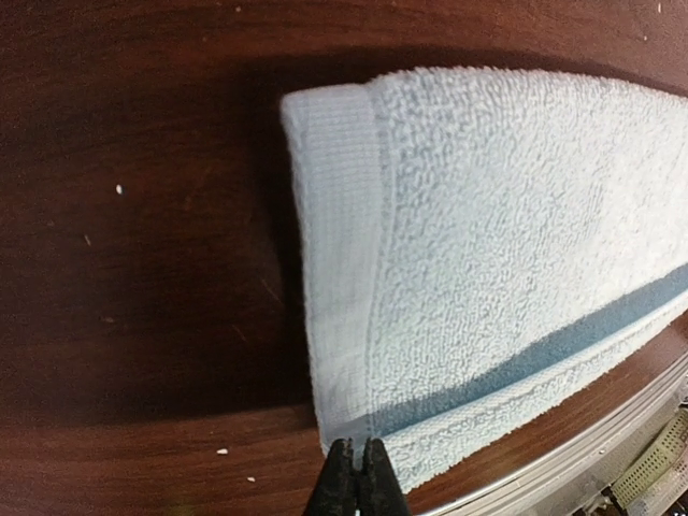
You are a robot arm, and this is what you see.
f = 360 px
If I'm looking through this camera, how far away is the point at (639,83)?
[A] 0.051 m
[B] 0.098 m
[B]
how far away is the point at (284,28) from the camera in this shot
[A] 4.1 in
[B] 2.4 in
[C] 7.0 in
[B]
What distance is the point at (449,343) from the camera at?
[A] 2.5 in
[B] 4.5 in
[B]
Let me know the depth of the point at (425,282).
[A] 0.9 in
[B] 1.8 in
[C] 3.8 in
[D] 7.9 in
[C]
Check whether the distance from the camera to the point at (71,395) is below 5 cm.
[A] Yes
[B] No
[B]
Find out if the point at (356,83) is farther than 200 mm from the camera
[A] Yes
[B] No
[B]
